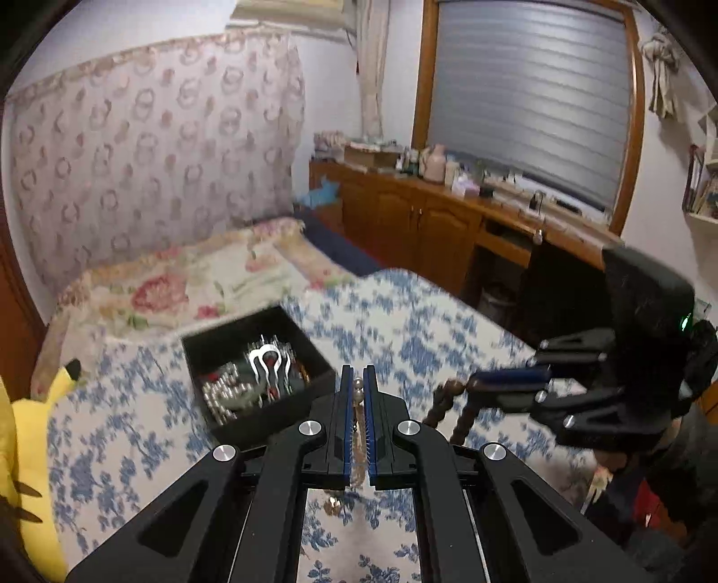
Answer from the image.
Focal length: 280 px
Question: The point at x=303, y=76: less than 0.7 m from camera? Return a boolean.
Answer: false

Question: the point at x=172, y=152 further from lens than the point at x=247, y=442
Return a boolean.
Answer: true

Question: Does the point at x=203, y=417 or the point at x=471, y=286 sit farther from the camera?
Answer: the point at x=471, y=286

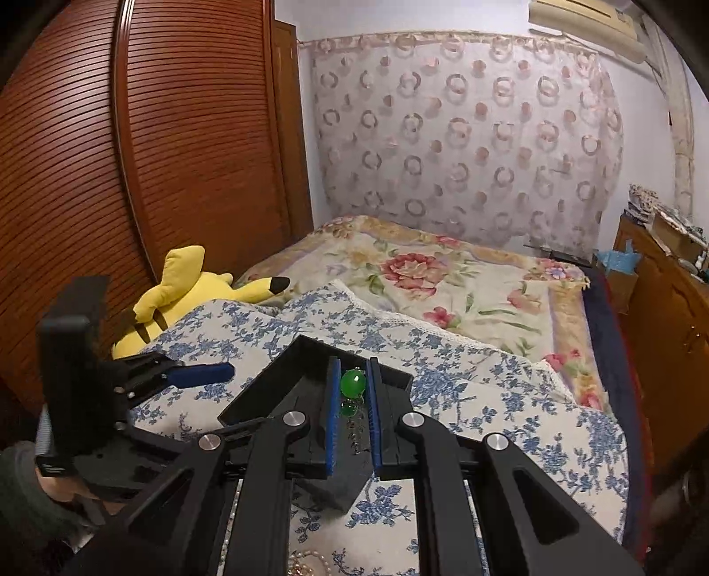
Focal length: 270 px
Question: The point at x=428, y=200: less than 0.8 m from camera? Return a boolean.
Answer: false

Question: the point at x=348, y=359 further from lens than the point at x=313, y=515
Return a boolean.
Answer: true

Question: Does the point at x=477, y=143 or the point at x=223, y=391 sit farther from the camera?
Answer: the point at x=477, y=143

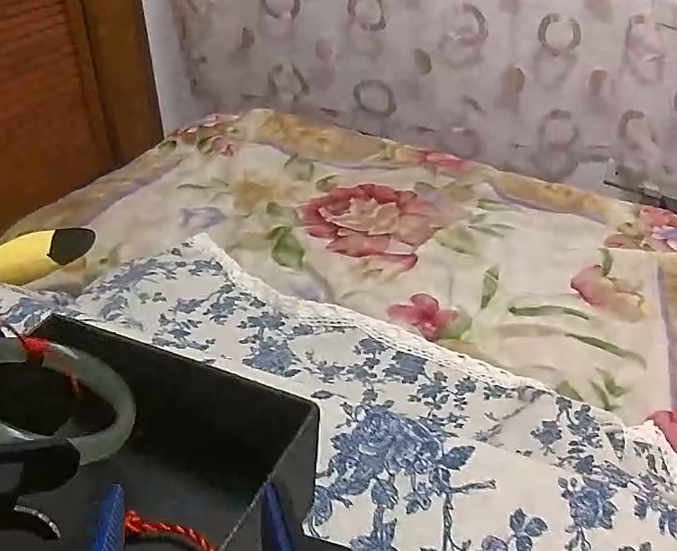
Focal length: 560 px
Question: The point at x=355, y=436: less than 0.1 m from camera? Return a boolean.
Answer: false

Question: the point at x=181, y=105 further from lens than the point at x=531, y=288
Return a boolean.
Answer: true

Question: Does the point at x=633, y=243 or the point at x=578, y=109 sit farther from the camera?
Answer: the point at x=578, y=109

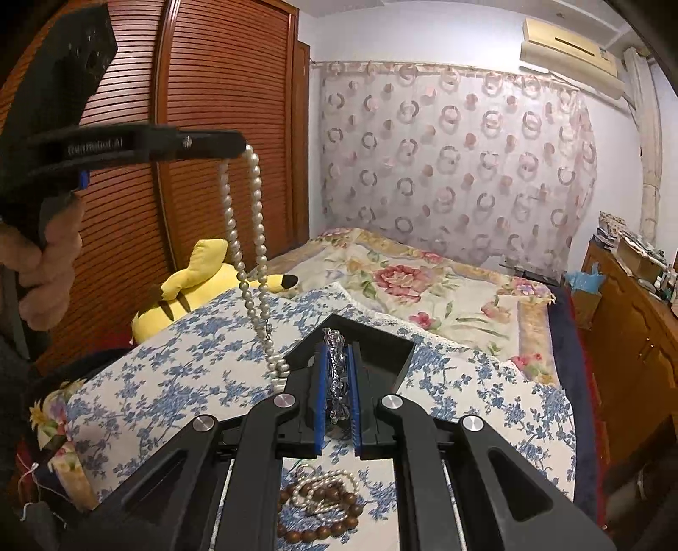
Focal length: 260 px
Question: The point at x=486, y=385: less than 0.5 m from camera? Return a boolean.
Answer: true

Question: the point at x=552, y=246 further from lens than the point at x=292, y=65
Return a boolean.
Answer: true

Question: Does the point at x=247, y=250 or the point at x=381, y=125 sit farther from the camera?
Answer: the point at x=381, y=125

